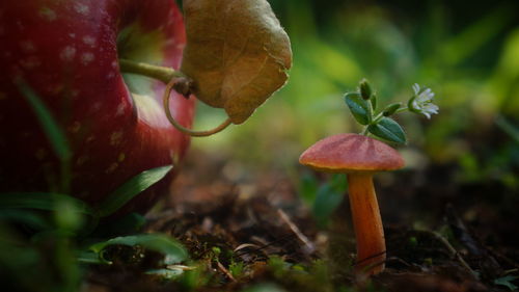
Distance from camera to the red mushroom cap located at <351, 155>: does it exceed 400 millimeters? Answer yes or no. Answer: no
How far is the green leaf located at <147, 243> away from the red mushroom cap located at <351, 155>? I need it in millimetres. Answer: 54 millimeters
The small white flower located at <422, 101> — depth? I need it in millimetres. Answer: 222 millimeters
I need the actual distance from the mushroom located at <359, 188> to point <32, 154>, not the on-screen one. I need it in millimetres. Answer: 86 millimeters
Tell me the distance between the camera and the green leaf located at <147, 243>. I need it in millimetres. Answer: 195 millimeters
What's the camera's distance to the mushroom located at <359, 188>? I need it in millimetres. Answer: 217 millimeters
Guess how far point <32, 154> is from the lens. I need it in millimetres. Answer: 213 millimeters
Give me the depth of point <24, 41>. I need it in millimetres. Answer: 206 millimeters
